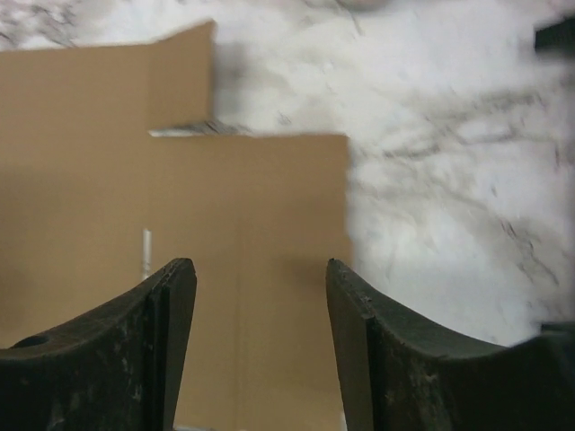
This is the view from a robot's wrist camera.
Depth to pixel [217, 111], please. Answer in millimeters.
242 millimetres
Depth to pixel [492, 330], please. Answer in millimeters.
215 millimetres
Depth to pixel [486, 130], please. Answer in millimeters.
220 millimetres
Depth to pixel [515, 38], please. Answer in millimeters.
220 millimetres
Depth to pixel [214, 151], please. Answer in millimeters.
241 millimetres
Depth to pixel [29, 343], please. Answer in millimeters.
71 millimetres
Distance of pixel [494, 31] from the lens? Answer in millimeters.
222 millimetres
